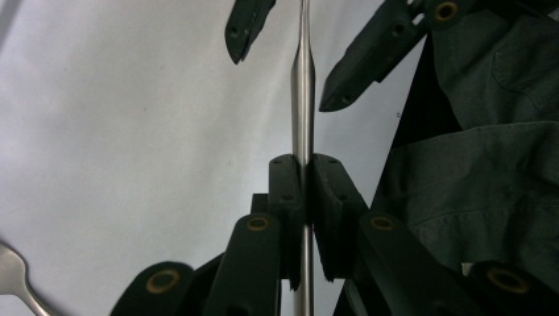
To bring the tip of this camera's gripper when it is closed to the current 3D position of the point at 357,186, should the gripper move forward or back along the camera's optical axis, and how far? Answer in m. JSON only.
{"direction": "forward", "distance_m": 0.059}

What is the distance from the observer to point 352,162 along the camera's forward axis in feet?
0.566

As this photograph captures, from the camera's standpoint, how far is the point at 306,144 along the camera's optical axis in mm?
88

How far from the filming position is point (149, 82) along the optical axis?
16.0cm

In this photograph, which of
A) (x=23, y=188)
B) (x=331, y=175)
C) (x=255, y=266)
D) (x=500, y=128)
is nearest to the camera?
(x=255, y=266)

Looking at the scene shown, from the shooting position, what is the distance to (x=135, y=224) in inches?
6.21

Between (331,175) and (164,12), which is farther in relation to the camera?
(164,12)

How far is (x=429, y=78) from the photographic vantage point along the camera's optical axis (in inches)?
9.44

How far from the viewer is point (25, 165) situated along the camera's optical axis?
0.152 metres

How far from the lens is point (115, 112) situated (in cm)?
15.8

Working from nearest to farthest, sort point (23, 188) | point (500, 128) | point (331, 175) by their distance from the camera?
point (331, 175)
point (23, 188)
point (500, 128)

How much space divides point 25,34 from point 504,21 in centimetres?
37.2

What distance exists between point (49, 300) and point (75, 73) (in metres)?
0.124

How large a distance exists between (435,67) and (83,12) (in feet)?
0.836

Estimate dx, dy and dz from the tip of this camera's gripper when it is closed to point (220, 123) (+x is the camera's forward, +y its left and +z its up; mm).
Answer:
(51, 43, 28)

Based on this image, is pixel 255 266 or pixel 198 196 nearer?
pixel 255 266

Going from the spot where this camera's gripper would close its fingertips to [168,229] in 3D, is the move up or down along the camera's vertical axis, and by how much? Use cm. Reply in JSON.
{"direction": "down", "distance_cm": 3.3}

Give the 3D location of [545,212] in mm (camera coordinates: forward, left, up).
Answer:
(186, -174, -36)

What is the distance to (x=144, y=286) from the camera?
0.054 metres

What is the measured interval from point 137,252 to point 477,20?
0.331 meters

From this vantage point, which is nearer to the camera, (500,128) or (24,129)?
(24,129)

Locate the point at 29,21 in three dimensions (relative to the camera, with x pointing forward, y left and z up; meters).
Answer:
(0.154, 0.135, 0.074)

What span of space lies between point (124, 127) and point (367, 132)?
0.460ft

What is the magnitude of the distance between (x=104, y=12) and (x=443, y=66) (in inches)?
9.93

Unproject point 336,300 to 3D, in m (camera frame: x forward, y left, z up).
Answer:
(0.169, -0.034, -0.085)

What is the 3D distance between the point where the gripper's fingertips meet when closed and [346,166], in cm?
6.6

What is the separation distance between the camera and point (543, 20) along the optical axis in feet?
0.882
